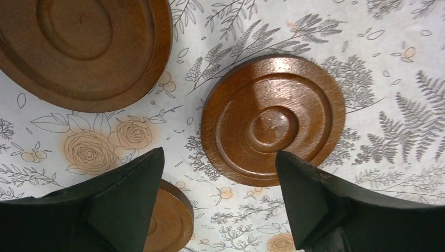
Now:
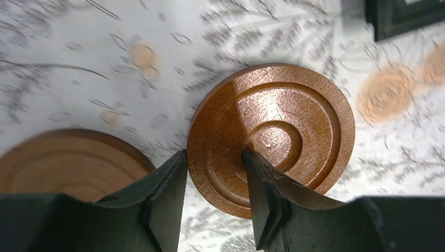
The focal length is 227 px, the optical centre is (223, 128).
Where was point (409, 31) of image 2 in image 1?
out of view
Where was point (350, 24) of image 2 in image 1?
out of view
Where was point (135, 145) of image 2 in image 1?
out of view
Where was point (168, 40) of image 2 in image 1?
out of view
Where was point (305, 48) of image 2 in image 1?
out of view
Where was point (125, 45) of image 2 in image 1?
out of view
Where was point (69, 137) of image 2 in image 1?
out of view
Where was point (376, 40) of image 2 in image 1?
out of view
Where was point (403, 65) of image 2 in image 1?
out of view
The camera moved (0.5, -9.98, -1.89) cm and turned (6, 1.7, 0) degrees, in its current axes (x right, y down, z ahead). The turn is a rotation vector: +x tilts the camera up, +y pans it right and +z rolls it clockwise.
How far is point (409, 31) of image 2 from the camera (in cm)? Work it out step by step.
Same point in image 1: out of view, so can't triangulate
Depth by eye ≈ 11.5 cm
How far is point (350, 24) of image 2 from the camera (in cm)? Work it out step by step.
Same point in image 1: out of view, so can't triangulate
Depth by eye ≈ 13.0 cm
